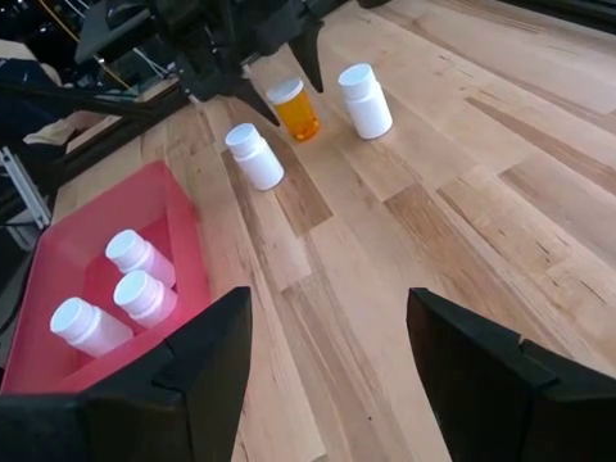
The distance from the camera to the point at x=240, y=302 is 9.5 cm.
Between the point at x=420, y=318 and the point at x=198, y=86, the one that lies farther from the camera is the point at x=198, y=86.
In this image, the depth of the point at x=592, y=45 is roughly 40.9 cm.
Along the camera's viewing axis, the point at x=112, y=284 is 49.7 cm out.
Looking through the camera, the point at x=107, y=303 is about 47.6 cm away.
